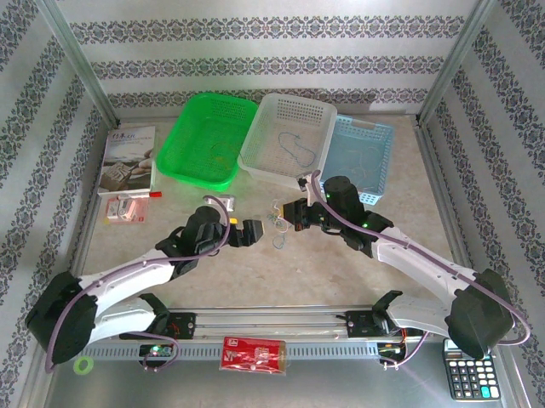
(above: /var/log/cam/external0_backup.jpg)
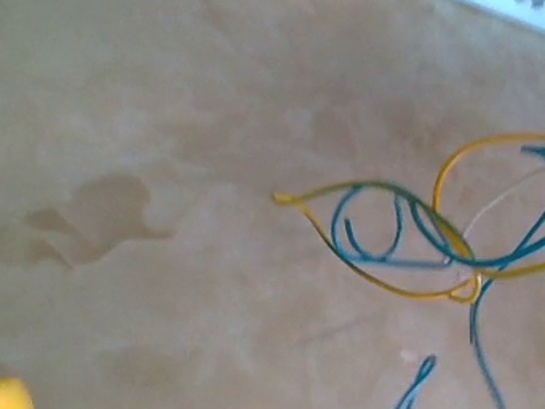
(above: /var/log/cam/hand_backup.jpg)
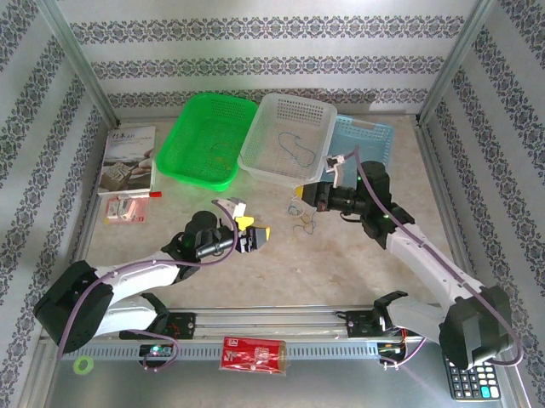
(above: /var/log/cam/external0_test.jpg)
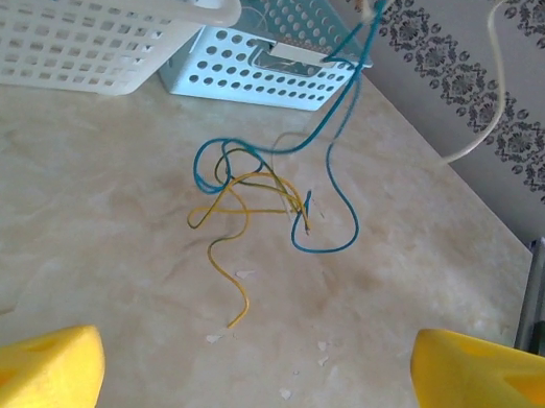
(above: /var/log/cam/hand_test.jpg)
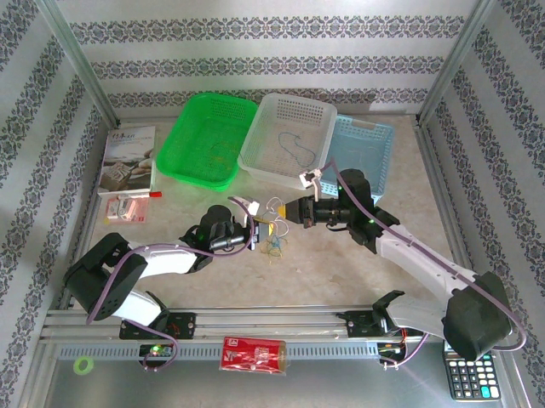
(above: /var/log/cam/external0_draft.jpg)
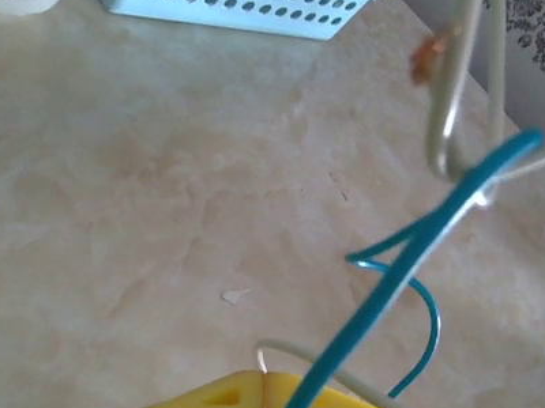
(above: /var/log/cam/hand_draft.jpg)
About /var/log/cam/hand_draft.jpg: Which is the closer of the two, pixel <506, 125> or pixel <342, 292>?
Pixel <342, 292>
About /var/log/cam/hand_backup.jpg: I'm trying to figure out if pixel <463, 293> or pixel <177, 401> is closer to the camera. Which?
Pixel <177, 401>
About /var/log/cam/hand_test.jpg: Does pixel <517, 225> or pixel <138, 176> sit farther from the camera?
Pixel <517, 225>
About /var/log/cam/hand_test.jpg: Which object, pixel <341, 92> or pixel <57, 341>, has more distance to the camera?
Pixel <341, 92>
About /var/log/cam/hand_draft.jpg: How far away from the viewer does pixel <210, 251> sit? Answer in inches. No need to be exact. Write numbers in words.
Nine inches
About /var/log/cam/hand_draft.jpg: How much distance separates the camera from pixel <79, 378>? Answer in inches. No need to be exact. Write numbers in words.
Seven inches
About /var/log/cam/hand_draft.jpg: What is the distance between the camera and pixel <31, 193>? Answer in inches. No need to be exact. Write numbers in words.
Eight inches
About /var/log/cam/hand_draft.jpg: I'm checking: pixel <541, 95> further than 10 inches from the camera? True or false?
True
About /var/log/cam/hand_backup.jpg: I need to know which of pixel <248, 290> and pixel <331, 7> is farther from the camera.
Pixel <331, 7>
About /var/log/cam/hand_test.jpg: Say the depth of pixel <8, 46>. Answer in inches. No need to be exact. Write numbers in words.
Eight inches
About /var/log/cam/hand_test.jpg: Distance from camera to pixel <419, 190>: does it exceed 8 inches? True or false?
True
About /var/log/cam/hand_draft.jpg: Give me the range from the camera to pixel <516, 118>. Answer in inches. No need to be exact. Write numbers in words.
Twenty-five inches
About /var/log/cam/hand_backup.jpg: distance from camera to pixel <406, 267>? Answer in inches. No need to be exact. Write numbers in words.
Ten inches
